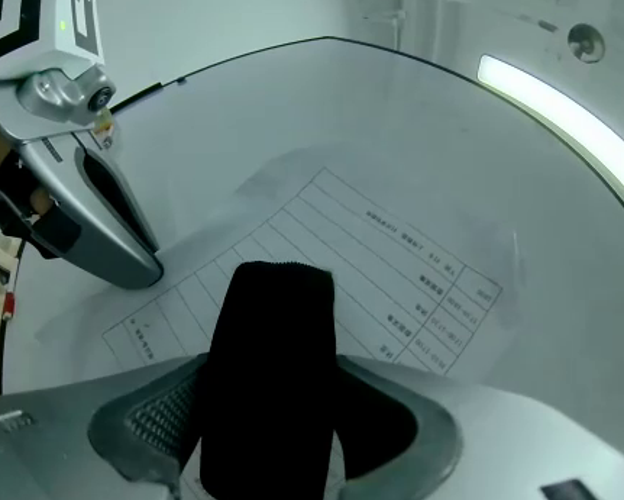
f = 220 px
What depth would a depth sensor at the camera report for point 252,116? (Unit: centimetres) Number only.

26.7

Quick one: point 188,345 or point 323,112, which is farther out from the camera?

point 323,112

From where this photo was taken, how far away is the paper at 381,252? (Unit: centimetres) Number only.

14.8

